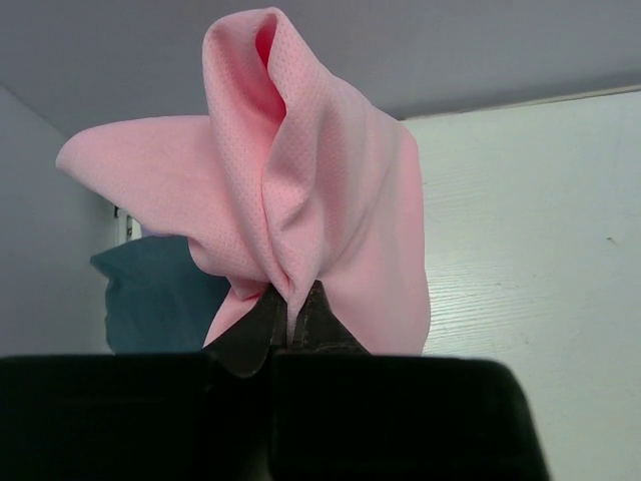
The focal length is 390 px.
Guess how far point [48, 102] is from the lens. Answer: 36.8 centimetres
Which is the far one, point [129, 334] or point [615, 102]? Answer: Point [615, 102]
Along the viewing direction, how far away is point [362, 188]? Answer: 14.9 centimetres
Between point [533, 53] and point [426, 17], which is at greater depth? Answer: Point [533, 53]
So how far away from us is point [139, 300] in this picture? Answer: 35.8 centimetres
